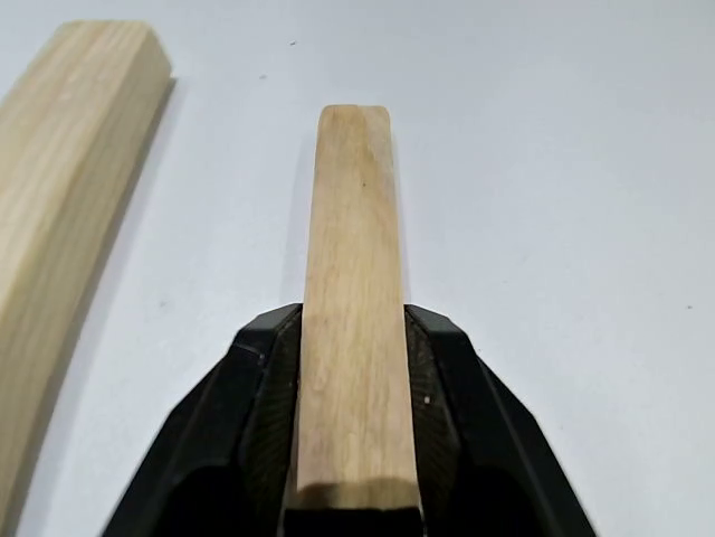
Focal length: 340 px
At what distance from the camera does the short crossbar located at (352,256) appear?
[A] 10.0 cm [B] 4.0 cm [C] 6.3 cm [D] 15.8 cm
A
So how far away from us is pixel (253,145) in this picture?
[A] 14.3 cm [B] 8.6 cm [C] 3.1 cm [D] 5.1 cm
A
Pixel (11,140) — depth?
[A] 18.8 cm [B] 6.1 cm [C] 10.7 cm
C
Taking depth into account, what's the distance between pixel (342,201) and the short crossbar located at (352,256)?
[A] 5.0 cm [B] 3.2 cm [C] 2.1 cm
C
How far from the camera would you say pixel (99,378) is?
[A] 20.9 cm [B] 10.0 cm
B
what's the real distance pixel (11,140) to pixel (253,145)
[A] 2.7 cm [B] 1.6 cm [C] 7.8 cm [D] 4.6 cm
C
